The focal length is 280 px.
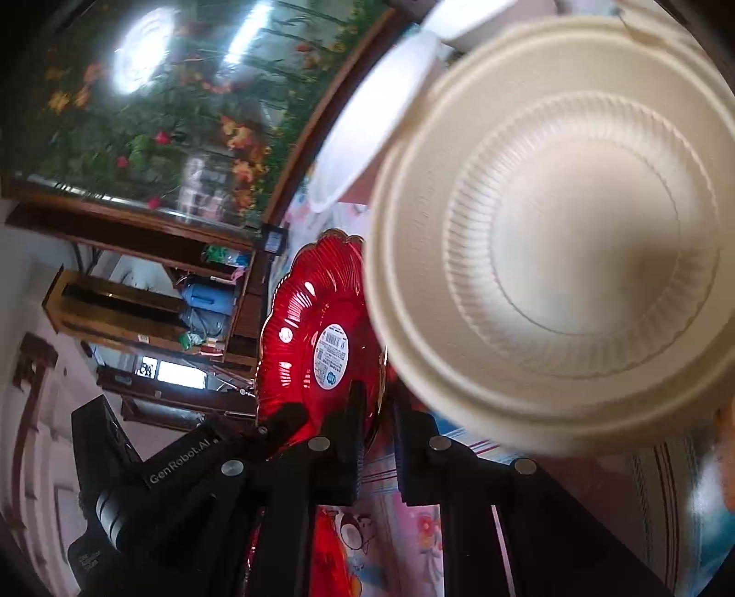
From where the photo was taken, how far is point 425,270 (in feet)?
0.33

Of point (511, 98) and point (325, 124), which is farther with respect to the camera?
point (325, 124)

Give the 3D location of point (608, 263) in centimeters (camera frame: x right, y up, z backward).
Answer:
(7.6, 1.7, -6.8)

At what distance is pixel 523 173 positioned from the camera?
3.97 inches

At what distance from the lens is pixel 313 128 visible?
943 mm

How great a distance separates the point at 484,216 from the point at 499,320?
0.160ft

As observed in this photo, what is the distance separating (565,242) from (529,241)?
16mm

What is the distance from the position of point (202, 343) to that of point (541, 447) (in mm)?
2165

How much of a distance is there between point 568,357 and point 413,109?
0.346 ft

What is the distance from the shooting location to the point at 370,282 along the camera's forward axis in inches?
3.82

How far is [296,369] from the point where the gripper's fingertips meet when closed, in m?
0.09

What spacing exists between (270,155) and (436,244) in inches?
50.58

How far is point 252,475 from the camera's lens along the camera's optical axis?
6.5 cm

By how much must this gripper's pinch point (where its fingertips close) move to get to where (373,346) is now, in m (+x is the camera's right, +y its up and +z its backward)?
(-0.002, 0.020, -0.021)

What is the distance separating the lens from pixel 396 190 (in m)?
0.10

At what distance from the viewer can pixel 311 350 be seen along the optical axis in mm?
188

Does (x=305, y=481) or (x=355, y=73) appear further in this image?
(x=355, y=73)

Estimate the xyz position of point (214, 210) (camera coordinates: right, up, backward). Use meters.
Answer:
(-0.830, 0.544, -1.220)

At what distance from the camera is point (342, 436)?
3.33 inches

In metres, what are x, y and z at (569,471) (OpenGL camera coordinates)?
(0.062, -0.050, -0.064)

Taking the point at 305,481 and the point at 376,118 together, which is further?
the point at 376,118

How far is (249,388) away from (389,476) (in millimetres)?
2360

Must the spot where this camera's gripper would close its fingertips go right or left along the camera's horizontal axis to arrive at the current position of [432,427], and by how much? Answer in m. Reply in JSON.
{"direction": "right", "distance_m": 0.018}

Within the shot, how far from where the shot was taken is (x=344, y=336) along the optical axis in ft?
0.56

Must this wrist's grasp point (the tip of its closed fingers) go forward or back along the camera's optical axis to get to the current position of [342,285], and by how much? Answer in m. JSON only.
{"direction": "forward", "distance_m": 0.042}

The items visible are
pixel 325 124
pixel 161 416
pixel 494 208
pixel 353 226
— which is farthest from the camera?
pixel 161 416

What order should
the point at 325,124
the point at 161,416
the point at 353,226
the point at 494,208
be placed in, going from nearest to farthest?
the point at 494,208, the point at 353,226, the point at 325,124, the point at 161,416
